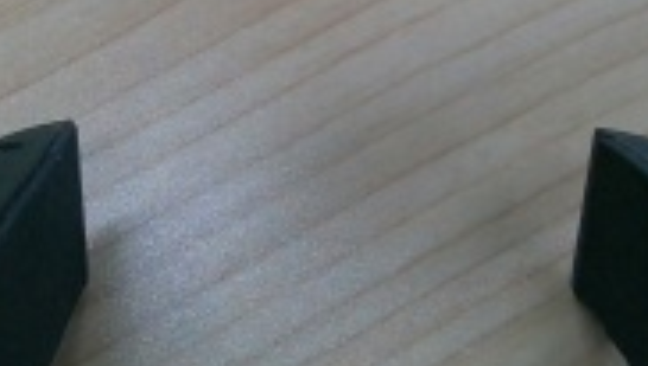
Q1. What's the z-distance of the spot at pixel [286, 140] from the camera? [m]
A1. It's 0.118 metres away.

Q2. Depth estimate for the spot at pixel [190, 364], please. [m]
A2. Somewhere near 0.103 metres.

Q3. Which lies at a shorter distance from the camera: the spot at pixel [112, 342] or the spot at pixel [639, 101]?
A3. The spot at pixel [112, 342] sits closer.

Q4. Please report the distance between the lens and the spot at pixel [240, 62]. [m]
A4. Roughly 0.123 metres.

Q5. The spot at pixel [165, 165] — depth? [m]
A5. Its depth is about 0.115 metres.

